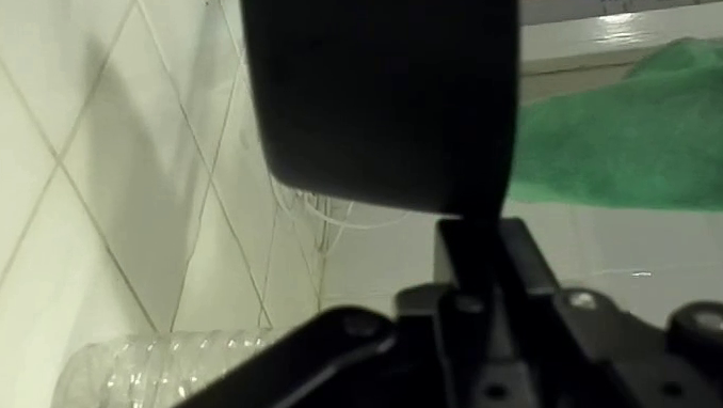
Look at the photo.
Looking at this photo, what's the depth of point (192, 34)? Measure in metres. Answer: 0.427 m
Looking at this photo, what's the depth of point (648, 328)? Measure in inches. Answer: 4.9 in
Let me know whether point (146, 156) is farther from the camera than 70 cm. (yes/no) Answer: No
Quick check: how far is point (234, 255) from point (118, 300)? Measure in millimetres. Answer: 155 mm
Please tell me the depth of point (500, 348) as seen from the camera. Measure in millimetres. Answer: 113 mm
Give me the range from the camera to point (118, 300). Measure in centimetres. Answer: 31.1 cm
